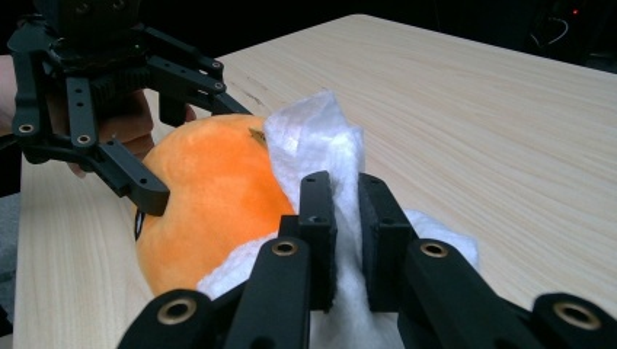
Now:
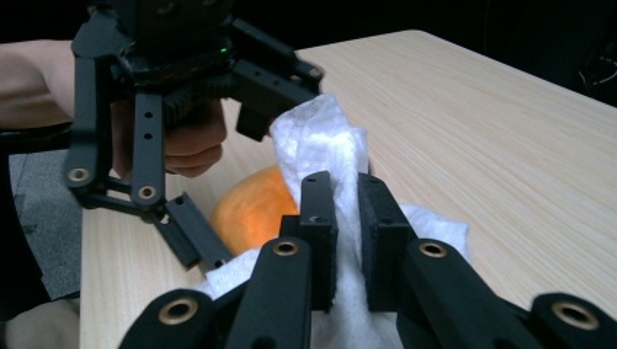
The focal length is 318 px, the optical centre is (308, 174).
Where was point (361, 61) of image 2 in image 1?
[301, 50]
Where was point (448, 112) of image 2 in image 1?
[383, 84]
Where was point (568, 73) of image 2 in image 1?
[521, 37]
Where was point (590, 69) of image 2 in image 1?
[541, 30]
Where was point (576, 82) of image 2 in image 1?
[530, 44]
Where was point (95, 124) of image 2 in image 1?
moved
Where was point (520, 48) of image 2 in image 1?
[472, 20]
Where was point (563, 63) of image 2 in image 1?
[515, 28]
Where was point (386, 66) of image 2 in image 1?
[325, 51]
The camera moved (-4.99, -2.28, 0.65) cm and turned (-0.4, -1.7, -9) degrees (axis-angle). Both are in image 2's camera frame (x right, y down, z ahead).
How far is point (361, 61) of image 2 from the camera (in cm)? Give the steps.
Match in image 1: (301, 50)
Lens distortion: small
Without the rotation = (301, 50) rotated by (0.4, 1.7, 9) degrees = (330, 49)
Disparity in x = 330 − 361 = -31 px
Pixels from centre = 330 − 308 = 22 px
Depth = (focal length × move right − pixels from centre × move ahead) / disparity = (318 × (-4.99) − 22 × 0.65) / (-31) = (-1586.82 − 14.3) / (-31) = -1601.12 / (-31) = 51.6 cm
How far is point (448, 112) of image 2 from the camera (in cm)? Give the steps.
Match in image 1: (383, 84)
Lens distortion: small
Without the rotation = (383, 84) rotated by (0.4, 1.7, 9) degrees = (407, 95)
Disparity in x = 407 − 448 = -41 px
Pixels from centre = 407 − 308 = 99 px
Depth = (focal length × move right − pixels from centre × move ahead) / disparity = (318 × (-4.99) − 99 × 0.65) / (-41) = (-1586.82 − 64.35) / (-41) = -1651.17 / (-41) = 40.3 cm
